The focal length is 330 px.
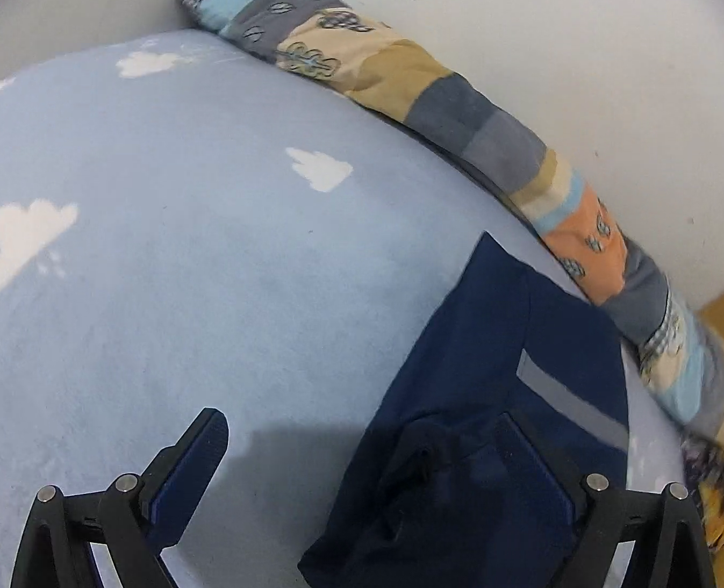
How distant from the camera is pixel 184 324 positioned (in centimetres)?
17.2

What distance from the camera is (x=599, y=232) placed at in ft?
1.513

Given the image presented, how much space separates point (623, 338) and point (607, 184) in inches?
22.72

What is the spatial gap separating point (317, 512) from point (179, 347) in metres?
0.117

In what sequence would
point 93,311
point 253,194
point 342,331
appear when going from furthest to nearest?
point 253,194
point 342,331
point 93,311

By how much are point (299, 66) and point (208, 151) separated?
32.9 cm

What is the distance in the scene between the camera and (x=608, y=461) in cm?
20.0

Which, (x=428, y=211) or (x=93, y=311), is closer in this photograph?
(x=93, y=311)

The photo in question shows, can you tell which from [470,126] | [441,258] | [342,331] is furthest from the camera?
[470,126]

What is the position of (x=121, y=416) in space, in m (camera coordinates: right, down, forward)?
(-0.122, 0.059, 0.125)

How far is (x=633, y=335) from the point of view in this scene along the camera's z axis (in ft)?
1.508

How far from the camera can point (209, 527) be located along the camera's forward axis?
115 mm

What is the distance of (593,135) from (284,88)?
888 millimetres

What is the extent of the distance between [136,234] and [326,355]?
0.158 m

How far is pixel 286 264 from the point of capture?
233mm

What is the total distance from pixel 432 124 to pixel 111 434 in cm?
53.8

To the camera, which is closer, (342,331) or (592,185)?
(342,331)

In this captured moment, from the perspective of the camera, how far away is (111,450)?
0.113m

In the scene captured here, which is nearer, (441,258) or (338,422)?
(338,422)

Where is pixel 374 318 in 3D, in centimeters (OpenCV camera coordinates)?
(0.9, 1.8, 24.1)

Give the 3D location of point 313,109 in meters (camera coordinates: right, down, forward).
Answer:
(-0.070, -0.267, 0.419)

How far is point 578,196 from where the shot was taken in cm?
45.7

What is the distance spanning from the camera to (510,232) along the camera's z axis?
0.474 m
